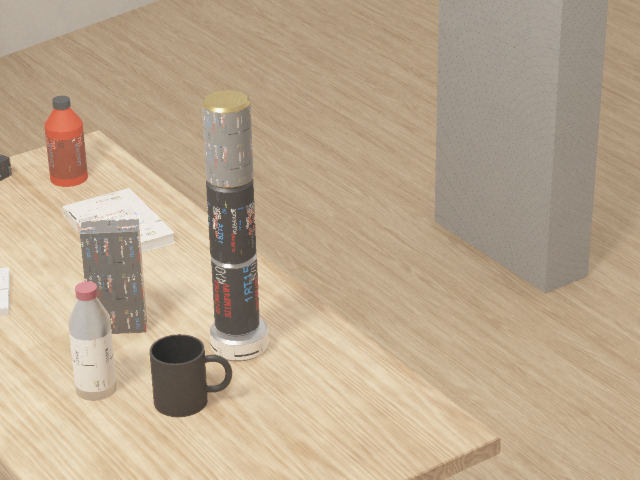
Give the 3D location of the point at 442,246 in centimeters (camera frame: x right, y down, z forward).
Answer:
(31.3, 1.7, 431.8)

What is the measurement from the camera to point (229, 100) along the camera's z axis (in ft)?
7.486

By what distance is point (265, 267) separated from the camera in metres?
2.679

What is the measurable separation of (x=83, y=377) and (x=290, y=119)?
2680 mm

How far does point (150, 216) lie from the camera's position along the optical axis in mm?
2788

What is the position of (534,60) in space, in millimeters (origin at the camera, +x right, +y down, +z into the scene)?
(492, -412, 3871)

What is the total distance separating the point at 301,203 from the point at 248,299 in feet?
6.948

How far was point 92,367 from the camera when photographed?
2345mm

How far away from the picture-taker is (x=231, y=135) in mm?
2277

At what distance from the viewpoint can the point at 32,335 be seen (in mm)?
2521

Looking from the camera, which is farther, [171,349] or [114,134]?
[114,134]

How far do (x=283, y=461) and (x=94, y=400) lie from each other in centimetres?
30.5

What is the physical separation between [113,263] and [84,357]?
0.178m

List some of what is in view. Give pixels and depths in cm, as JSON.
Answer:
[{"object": "can", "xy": [235, 297], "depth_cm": 240.8}]

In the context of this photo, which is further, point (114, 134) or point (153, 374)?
point (114, 134)

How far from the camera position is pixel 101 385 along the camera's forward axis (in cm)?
236.3

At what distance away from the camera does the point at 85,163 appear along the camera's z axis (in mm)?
2930

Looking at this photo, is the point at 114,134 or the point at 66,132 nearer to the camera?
the point at 66,132
